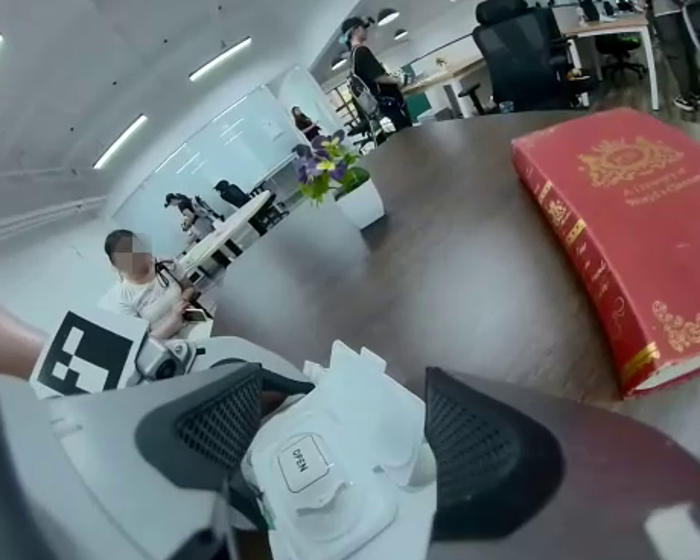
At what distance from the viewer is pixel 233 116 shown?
3844mm

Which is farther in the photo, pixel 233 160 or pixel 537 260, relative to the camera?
pixel 233 160

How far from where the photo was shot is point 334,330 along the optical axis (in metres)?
0.259

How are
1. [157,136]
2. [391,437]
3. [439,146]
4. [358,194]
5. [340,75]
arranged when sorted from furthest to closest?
[340,75] → [157,136] → [439,146] → [358,194] → [391,437]

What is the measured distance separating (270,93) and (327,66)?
1.534m

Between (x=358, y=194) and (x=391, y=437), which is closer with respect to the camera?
(x=391, y=437)

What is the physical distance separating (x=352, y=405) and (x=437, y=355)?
7.6cm

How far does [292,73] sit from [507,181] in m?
5.722

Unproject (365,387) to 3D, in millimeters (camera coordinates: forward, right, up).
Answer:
(161, 12, -78)

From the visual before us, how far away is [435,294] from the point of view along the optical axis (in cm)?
21.5

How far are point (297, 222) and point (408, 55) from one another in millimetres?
6181

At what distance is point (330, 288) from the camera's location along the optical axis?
1.048ft

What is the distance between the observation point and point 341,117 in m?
4.503

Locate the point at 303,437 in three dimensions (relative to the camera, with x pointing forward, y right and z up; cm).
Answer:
(14.7, -3.2, -11.3)

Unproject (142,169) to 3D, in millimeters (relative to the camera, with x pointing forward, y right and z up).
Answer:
(3548, -4489, 2280)

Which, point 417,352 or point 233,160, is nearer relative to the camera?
point 417,352

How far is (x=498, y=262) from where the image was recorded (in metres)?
0.194

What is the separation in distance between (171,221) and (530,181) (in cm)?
603.9

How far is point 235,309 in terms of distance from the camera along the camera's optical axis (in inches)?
17.77

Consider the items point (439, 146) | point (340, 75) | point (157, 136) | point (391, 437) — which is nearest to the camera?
point (391, 437)

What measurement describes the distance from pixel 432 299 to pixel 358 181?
0.221 m

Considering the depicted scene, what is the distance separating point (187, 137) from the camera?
370.2 centimetres

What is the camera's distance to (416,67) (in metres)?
2.192
